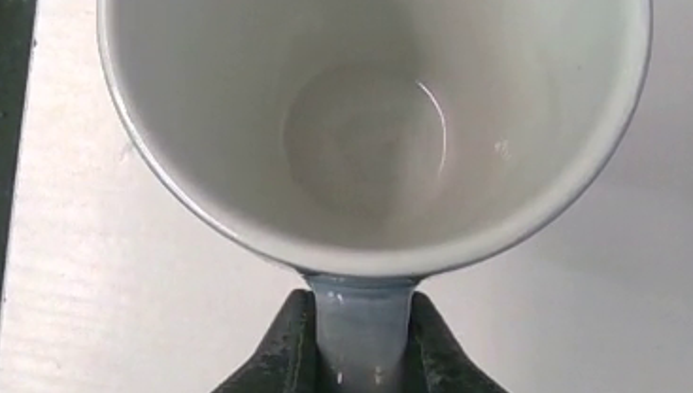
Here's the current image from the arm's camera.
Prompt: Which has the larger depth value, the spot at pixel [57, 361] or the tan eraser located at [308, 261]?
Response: Not found.

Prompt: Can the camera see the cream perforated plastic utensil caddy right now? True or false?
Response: False.

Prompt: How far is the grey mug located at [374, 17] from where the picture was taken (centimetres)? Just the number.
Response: 14.1

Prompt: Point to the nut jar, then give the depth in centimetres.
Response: Not in frame.

